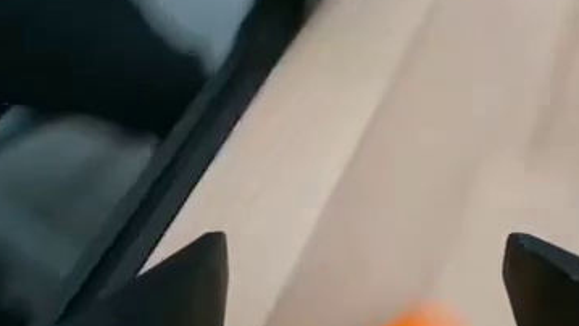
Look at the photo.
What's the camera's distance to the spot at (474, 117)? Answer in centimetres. 20.1 cm
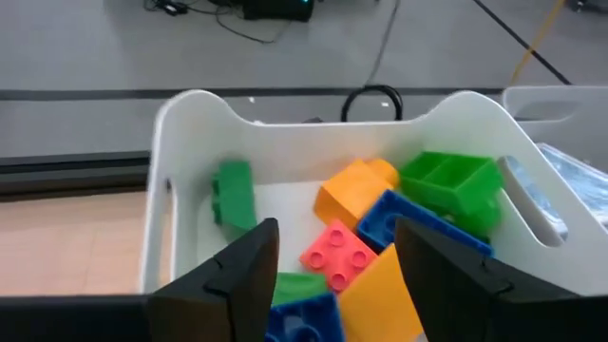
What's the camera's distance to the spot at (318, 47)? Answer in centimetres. 192.4 cm
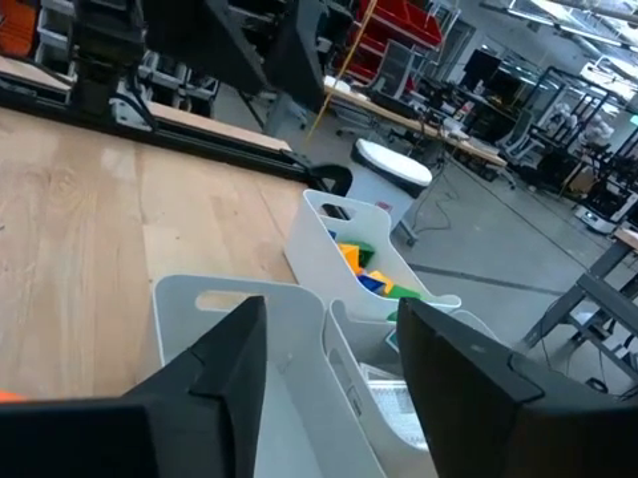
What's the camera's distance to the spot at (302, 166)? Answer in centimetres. 77.0 cm
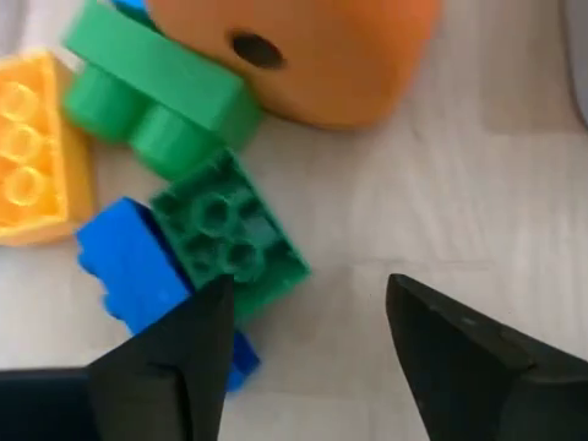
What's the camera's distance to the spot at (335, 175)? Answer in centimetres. 14.4 cm
